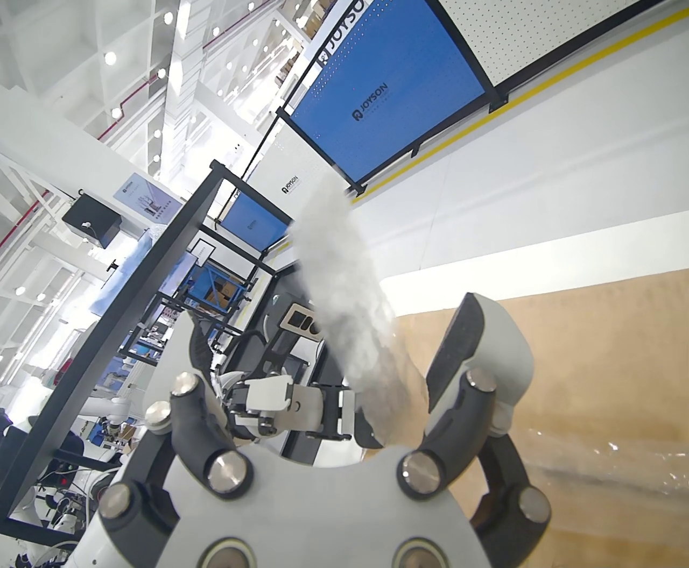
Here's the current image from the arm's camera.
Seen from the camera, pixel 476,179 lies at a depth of 155 cm.
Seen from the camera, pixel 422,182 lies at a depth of 199 cm.
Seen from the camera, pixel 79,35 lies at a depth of 262 cm.
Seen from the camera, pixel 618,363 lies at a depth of 13 cm.
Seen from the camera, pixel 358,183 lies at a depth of 268 cm.
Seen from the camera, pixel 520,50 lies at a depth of 148 cm.
